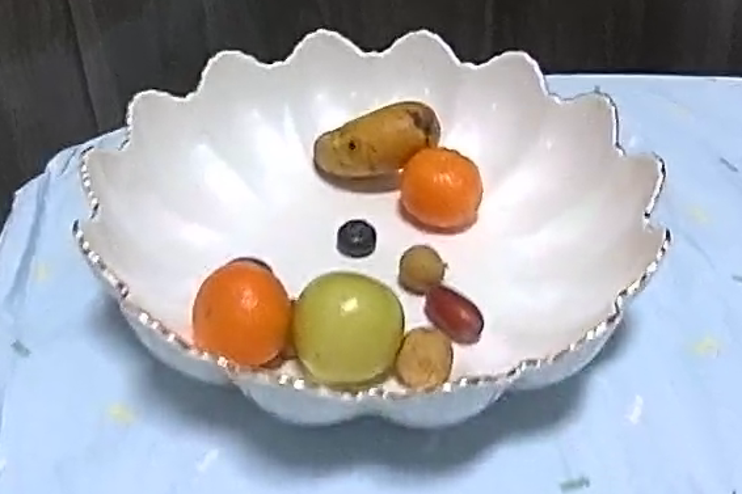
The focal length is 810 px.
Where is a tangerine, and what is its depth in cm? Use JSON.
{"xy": [241, 303], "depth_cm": 33.4}
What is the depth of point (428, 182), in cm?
41.0
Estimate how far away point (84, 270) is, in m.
0.429
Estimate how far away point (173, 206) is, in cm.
43.1
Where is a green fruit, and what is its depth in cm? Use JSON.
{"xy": [350, 321], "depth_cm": 32.9}
